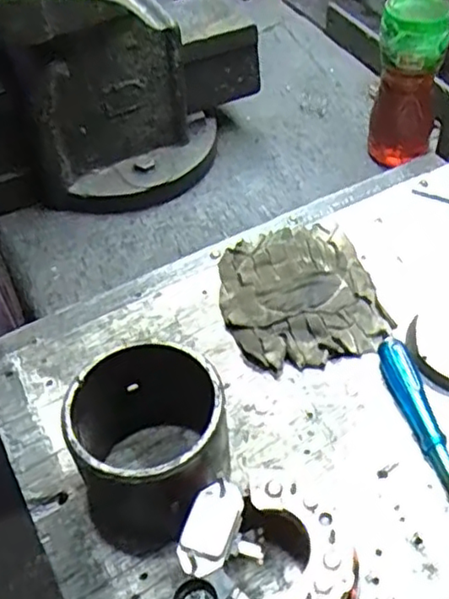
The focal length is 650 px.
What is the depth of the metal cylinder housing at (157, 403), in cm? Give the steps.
Opposite edges: (144, 342), (144, 554)
True size ≈ 15.8 cm
Size in pixels = 554 − 342 = 212 px
Depth = focal length × true size / size in pixels = 650 × 15.8 / 212 = 48.4 cm
